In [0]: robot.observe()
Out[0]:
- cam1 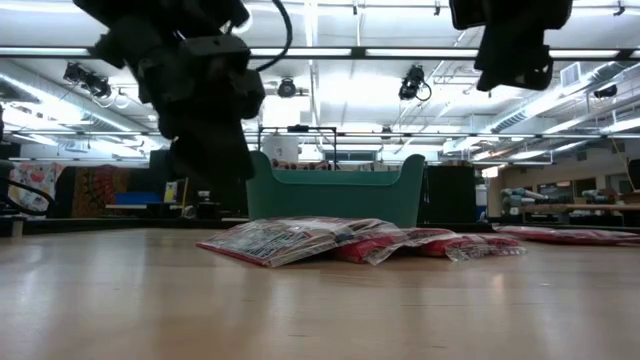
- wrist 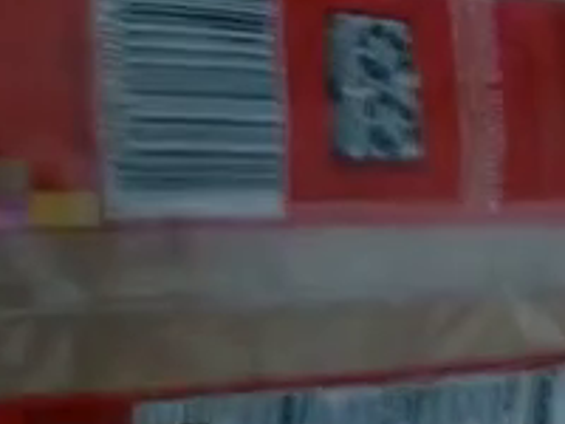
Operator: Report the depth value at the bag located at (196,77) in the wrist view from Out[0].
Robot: ~135 mm
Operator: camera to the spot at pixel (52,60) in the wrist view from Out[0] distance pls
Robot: ~127 mm
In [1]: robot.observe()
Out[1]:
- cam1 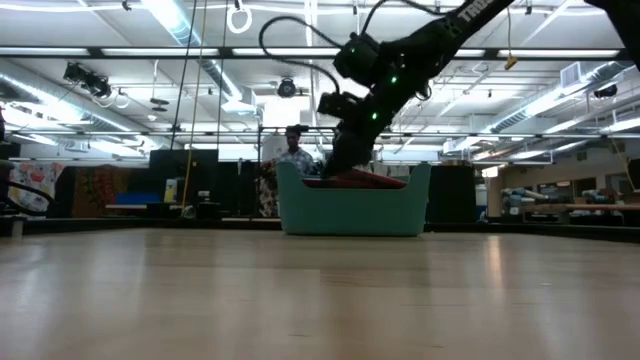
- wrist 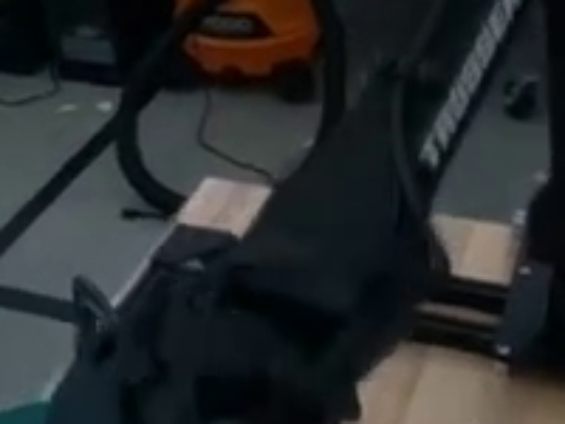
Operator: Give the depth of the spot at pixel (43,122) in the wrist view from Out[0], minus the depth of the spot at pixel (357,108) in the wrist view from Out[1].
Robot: -271 mm
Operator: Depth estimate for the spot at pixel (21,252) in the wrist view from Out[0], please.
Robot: ~125 mm
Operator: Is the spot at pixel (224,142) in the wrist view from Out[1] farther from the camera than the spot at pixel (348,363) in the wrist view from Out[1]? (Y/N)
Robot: Y
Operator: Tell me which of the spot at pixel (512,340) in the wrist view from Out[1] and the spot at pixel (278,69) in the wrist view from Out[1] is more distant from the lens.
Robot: the spot at pixel (278,69) in the wrist view from Out[1]
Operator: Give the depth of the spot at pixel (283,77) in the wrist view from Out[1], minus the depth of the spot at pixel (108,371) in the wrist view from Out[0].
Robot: 2872 mm
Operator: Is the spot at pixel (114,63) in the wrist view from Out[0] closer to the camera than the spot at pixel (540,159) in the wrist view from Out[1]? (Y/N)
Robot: Y
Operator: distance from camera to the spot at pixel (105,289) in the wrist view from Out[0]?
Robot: ~130 mm
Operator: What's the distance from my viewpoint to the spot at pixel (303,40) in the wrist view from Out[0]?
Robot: ~144 mm
